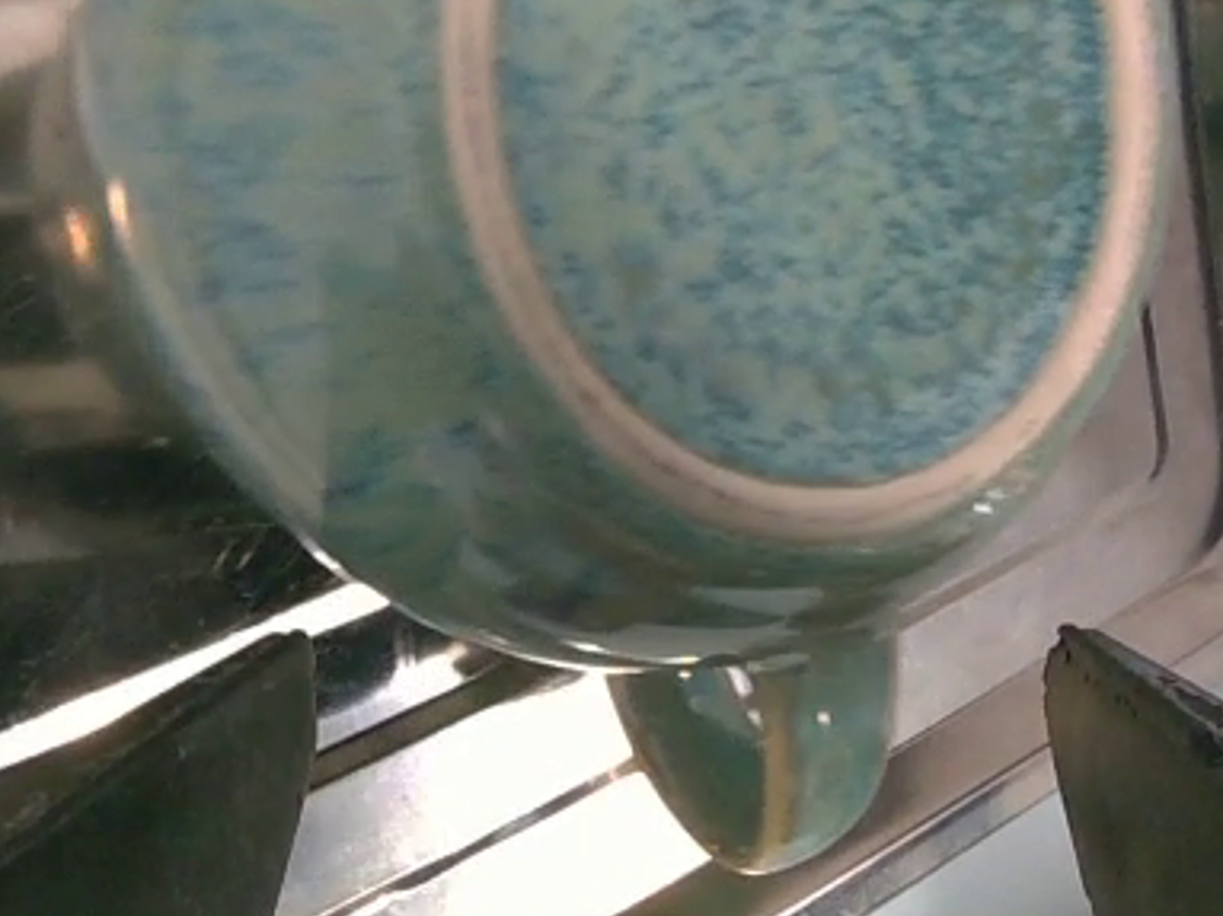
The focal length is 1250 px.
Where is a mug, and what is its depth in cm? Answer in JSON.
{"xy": [608, 157], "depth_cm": 9.3}
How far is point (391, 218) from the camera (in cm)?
8.7
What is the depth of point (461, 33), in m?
0.085
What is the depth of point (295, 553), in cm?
17.2
